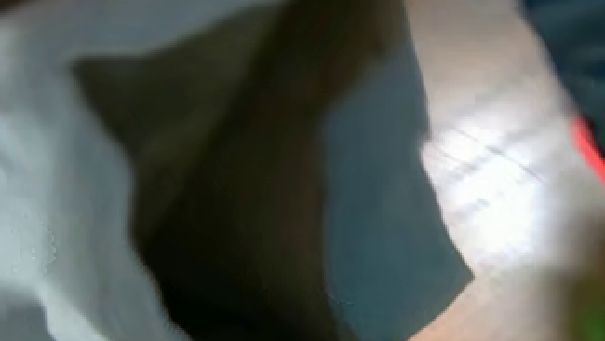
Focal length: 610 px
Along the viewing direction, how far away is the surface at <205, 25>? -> Approximately 223 millimetres
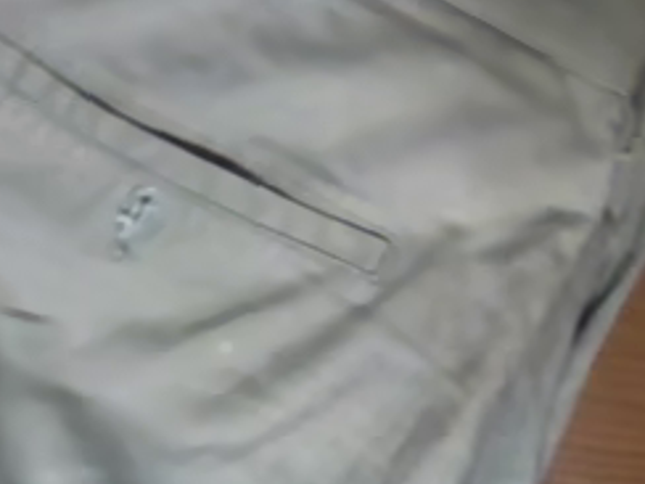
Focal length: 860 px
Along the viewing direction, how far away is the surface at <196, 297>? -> Approximately 279 millimetres
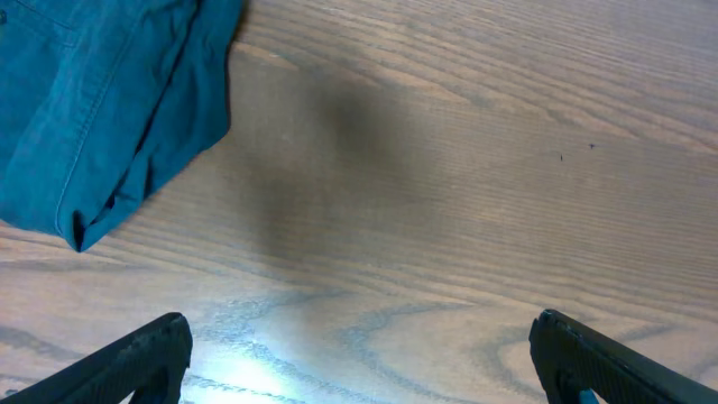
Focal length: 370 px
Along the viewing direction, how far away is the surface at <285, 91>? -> Approximately 310 millimetres
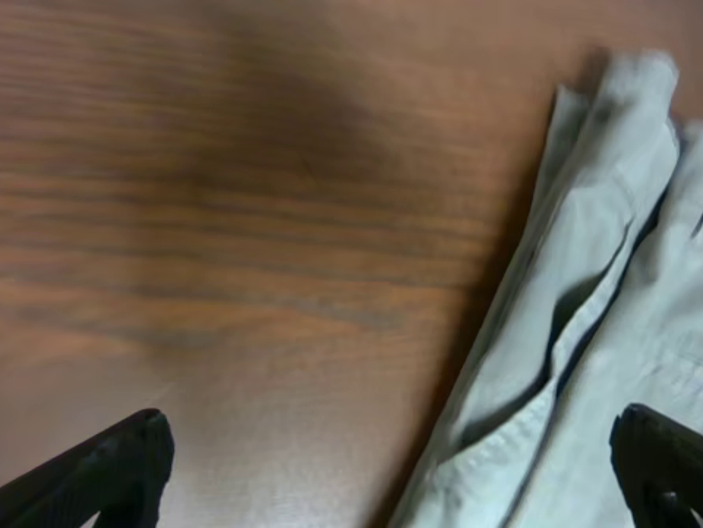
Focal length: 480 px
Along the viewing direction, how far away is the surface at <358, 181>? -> Approximately 223 millimetres
